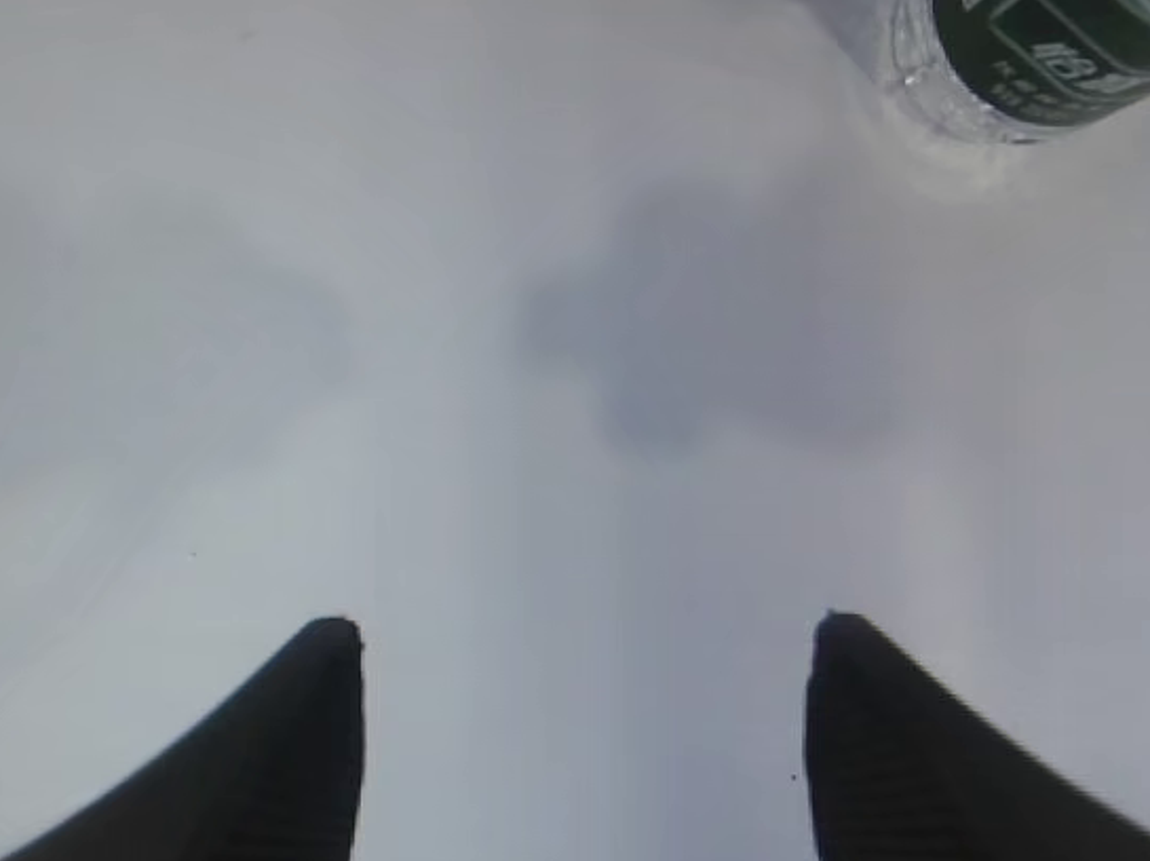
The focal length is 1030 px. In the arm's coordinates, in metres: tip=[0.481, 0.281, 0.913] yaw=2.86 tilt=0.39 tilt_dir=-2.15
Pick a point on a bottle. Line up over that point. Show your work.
Bottle: at (1020, 41)
Where the gripper would land: (515, 545)
Offset right in the image ~ 0.099 m
Offset up in the image ~ 0.110 m
Image right, in the arm's axes = (cos(yaw), sin(yaw)) = (cos(2.86), sin(2.86)) = (-0.961, 0.278)
Image up, in the arm's axes = (-sin(yaw), cos(yaw)) = (-0.278, -0.961)
Move = offset right * image right + offset up * image up = 0.099 * (-0.961, 0.278) + 0.110 * (-0.278, -0.961) = (-0.126, -0.078) m
Goal = tip + move = (0.481, 0.281) + (-0.126, -0.078) = (0.355, 0.203) m
Length of the move = sqrt((-0.126)**2 + (-0.078)**2) = 0.148 m
Already lined up (within 0.02 m)? 0.148 >= 0.02, so no
